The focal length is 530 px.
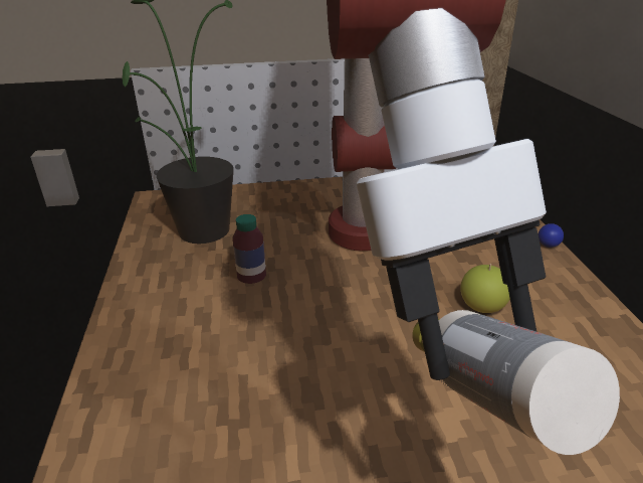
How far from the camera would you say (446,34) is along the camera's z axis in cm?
30.6

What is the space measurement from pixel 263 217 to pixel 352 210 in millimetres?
195

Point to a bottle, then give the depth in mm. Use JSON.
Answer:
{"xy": [248, 250], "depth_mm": 788}

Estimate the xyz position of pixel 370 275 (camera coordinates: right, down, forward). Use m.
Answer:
(0.077, 0.053, 0.835)

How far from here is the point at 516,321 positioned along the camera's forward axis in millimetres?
367

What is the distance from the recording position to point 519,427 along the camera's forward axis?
0.291 m

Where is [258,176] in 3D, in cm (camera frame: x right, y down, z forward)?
(-16.4, -16.9, 138.2)

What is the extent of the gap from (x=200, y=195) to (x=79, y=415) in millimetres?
377

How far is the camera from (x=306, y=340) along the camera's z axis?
71.0 centimetres

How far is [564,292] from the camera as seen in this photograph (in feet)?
2.594

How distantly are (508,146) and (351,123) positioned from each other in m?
0.487

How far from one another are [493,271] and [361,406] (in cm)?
26.8

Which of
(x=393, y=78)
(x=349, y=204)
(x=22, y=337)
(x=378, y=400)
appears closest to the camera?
(x=393, y=78)

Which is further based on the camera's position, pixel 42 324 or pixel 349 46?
pixel 42 324

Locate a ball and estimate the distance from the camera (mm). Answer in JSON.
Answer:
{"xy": [551, 235], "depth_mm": 871}

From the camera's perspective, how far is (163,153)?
1.313 metres

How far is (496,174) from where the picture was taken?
0.334 m

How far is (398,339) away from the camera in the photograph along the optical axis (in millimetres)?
709

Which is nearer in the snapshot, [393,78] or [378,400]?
[393,78]
